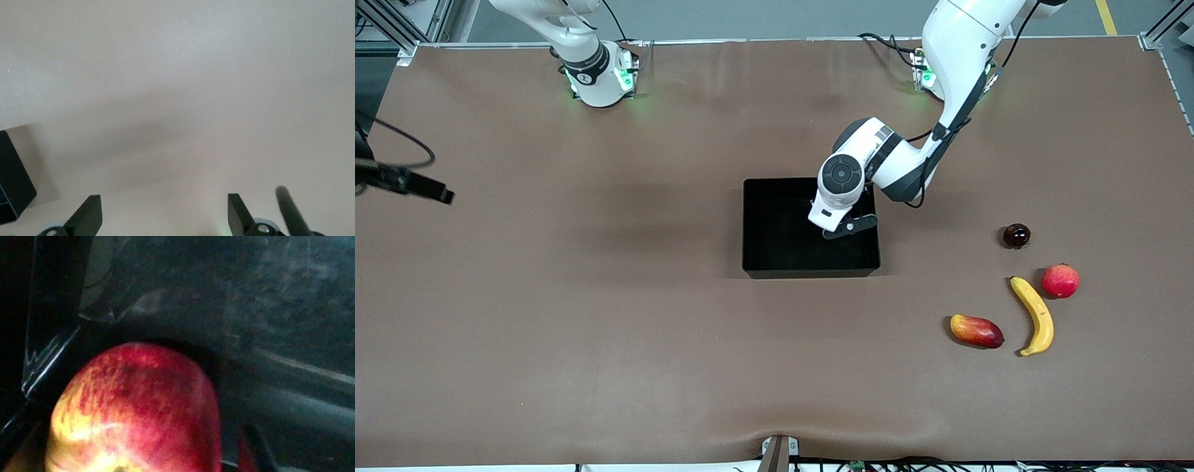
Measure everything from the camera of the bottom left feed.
quick one: wrist camera frame, up or down for the fingers to point at the apple at column 130, row 443

Move up in the image.

Estimate the distance from the camera to the apple at column 130, row 443. Answer in cm. No need to be exact.

Estimated at 13 centimetres.

